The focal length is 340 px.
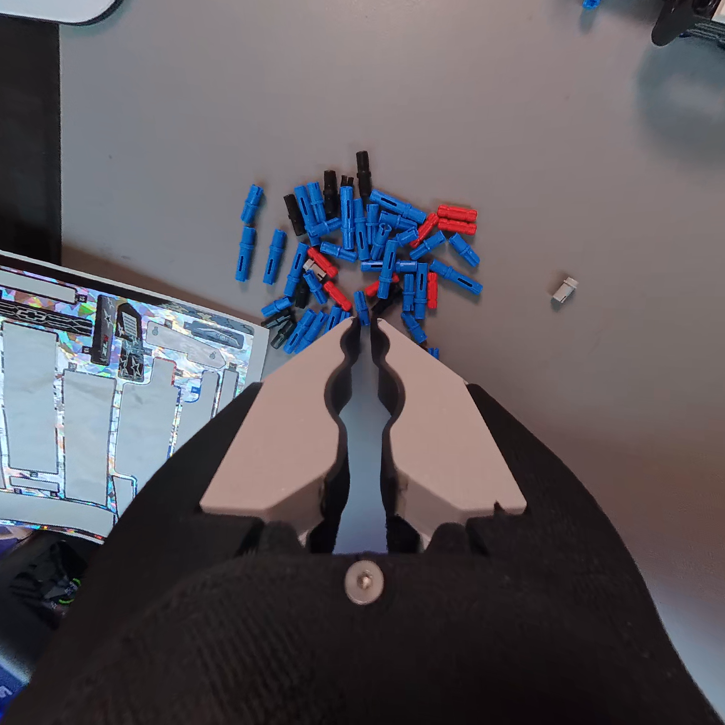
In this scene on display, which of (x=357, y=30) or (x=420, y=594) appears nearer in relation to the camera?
(x=420, y=594)

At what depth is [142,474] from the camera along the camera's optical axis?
0.19 m

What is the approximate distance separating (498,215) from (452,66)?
0.182ft

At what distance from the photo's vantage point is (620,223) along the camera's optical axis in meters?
0.13

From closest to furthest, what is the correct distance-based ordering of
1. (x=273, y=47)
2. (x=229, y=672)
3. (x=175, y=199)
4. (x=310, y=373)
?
(x=229, y=672), (x=310, y=373), (x=273, y=47), (x=175, y=199)

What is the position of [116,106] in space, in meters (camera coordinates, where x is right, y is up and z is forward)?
(-0.101, 0.106, 0.136)

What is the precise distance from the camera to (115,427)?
17.6 cm

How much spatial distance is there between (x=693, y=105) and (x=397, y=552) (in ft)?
0.78

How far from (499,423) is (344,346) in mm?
55

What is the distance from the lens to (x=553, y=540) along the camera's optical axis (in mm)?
60

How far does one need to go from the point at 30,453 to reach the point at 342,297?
0.18 meters

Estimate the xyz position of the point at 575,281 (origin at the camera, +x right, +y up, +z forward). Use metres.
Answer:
(0.087, 0.034, 0.134)

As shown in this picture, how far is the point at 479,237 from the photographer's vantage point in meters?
0.14

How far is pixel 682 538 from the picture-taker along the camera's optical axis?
173 millimetres

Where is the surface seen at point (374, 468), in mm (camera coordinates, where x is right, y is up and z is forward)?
(7, -56, 181)

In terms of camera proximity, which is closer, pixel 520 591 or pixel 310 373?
pixel 520 591

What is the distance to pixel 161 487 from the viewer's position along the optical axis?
0.226 feet

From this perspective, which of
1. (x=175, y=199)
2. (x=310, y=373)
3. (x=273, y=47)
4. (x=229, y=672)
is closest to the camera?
(x=229, y=672)

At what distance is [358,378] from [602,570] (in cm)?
11.9

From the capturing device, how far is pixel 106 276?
0.531 ft

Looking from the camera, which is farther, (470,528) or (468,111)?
(468,111)

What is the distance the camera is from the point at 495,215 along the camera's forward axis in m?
0.13

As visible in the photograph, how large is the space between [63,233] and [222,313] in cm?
8.2
